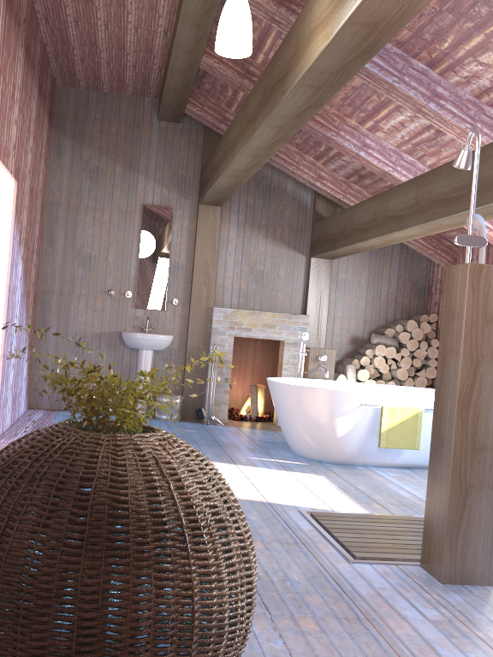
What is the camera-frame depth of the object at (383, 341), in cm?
872.1
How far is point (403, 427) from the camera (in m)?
6.273
